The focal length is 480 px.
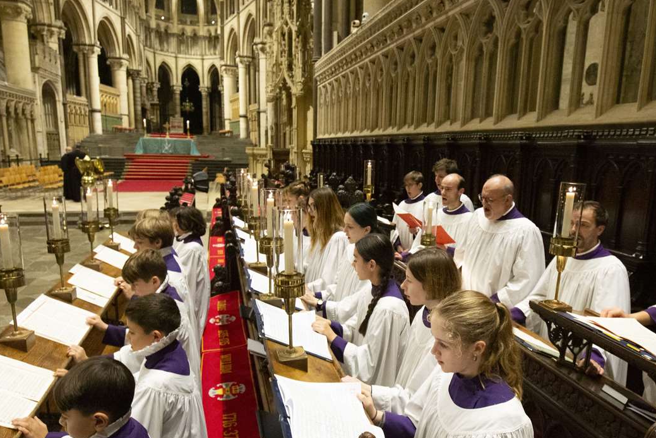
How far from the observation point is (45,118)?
26.2 meters

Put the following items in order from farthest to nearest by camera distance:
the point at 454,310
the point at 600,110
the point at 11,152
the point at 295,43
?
the point at 11,152 → the point at 295,43 → the point at 600,110 → the point at 454,310

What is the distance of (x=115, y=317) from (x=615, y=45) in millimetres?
5164

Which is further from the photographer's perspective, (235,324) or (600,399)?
(235,324)

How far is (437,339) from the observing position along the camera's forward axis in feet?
5.17

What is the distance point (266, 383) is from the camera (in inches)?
110

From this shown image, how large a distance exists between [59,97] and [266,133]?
35.4 ft

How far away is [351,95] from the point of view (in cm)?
1265

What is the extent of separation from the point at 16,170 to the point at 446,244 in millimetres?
19047

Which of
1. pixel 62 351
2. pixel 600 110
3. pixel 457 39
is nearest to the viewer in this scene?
pixel 62 351

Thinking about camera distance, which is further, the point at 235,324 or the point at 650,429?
the point at 235,324

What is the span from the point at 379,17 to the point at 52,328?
29.4 feet

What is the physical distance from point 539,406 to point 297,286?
163 centimetres

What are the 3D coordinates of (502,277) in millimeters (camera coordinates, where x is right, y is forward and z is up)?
(1562, 4161, -525)

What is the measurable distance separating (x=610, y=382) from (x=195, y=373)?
2.27 meters

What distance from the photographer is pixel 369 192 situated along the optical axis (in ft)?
23.3

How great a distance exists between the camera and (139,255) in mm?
2892

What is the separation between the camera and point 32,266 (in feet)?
26.2

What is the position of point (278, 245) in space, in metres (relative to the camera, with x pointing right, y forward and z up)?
(-0.29, 2.99, -0.17)

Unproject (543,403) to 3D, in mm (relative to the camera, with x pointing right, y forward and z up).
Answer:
(1234, 2616, -1056)

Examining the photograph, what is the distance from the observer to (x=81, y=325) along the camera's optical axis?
308 centimetres

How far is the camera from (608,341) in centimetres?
206
